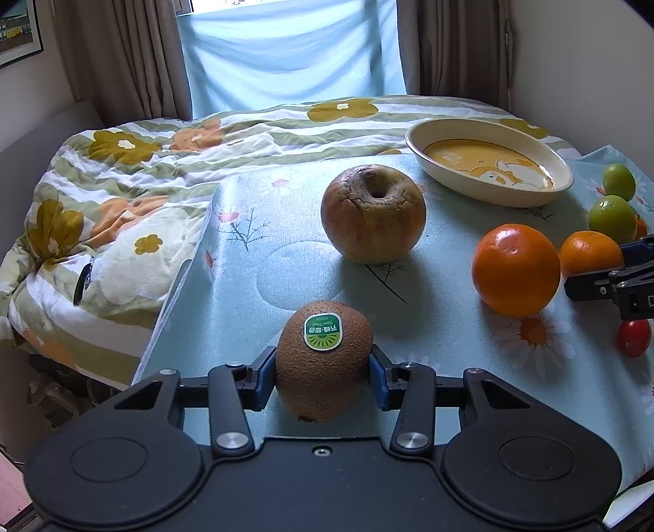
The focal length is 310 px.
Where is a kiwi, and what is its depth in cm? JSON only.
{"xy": [323, 360], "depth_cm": 12.6}
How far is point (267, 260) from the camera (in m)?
0.241
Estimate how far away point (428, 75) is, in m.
1.209
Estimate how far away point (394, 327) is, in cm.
18.4
